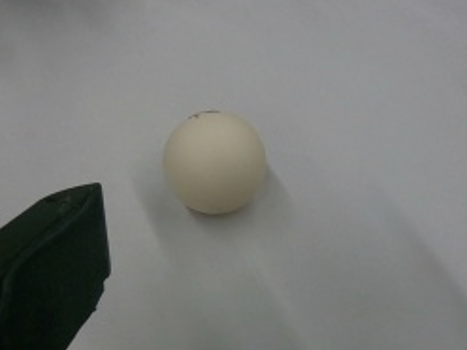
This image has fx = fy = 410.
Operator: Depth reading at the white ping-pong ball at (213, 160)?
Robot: 0.143 m
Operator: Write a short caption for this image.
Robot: A cream-colored ball sits on a white surface near a dark gripper finger.
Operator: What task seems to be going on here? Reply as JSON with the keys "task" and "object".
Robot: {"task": "probably approaching a ball to pick it up, or having just released it", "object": "off-white ball"}
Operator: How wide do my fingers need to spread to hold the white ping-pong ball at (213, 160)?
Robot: 0.038 m
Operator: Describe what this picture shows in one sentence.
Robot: A plain off-white ball with a small dark mark near its top edge rests on a pale surface, with a dark gripper finger visible at the lower left.
